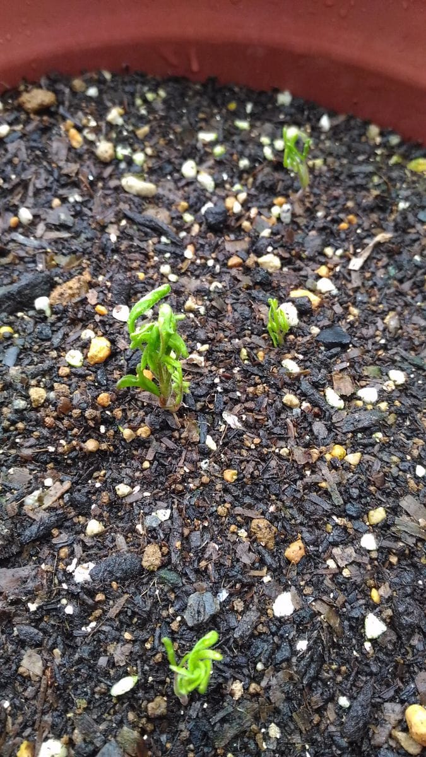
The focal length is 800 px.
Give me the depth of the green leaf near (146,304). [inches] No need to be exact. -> 11 inches
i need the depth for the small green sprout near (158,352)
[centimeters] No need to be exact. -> 29 centimeters
